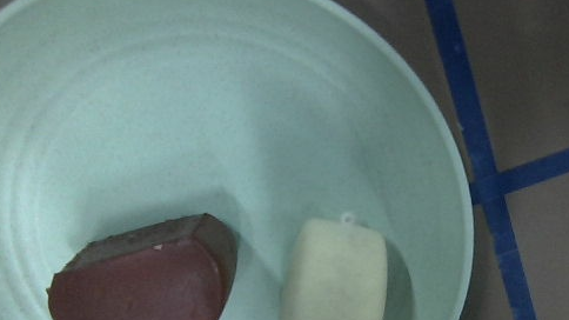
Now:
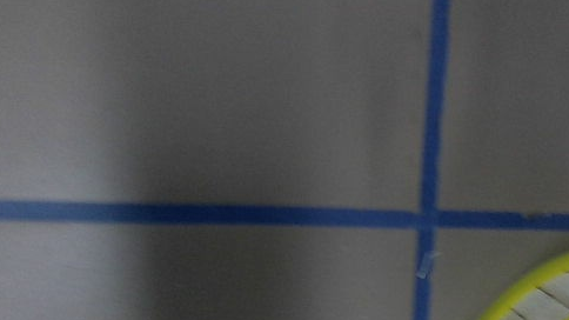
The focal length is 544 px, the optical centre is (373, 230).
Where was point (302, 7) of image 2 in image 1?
out of view
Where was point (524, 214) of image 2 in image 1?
out of view
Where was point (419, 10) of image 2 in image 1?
out of view
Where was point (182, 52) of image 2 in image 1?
out of view
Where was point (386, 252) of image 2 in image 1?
out of view
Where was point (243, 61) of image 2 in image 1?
out of view
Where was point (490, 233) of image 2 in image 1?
out of view
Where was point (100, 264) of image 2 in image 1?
out of view
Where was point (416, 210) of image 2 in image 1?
out of view
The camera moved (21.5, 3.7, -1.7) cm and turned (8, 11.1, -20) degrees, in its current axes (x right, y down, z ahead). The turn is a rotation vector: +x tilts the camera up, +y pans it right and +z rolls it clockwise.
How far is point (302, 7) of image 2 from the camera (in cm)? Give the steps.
Same point in image 1: out of view, so can't triangulate
Estimated depth ≈ 25.8 cm
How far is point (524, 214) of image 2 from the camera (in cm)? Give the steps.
Same point in image 1: out of view, so can't triangulate
Estimated depth ≈ 30.1 cm
